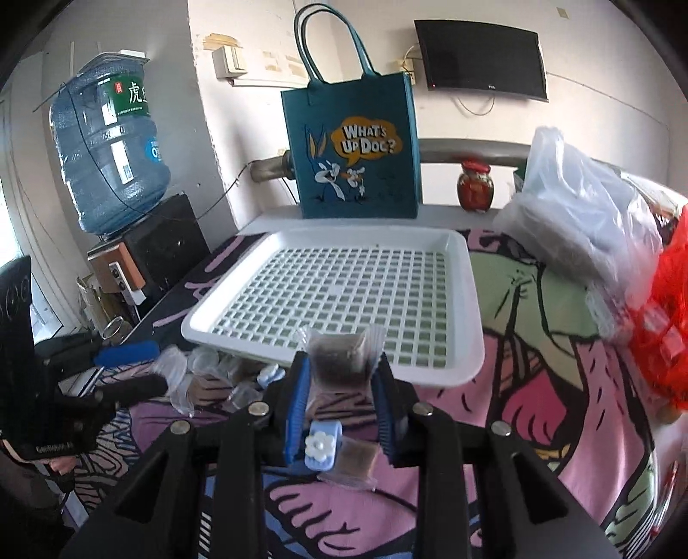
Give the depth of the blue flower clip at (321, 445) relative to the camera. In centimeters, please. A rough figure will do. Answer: 16 cm.
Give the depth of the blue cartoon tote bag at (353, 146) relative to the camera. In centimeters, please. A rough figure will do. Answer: 47 cm.
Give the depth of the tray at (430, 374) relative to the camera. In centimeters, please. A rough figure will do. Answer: 18 cm.
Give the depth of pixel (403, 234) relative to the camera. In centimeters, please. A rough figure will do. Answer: 37 cm.
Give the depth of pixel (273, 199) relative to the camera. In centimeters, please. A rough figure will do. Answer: 74 cm.
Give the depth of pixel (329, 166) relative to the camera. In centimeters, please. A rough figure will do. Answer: 50 cm.
